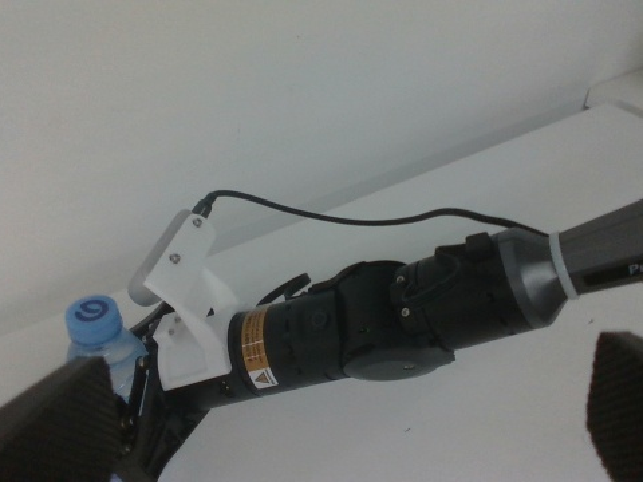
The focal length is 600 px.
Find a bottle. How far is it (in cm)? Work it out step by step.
Location: (102, 339)
Endpoints: (66, 312), (135, 362)
Size in pixels = sqrt((135 - 66)**2 + (362 - 312)**2) = 85 px
True size ~ 5.5 cm
Distance = focal length * true size / size in pixels = 600 * 5.5 / 85 = 38.8 cm
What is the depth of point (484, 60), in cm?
84.8
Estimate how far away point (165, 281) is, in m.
0.37
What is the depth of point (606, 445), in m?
0.12
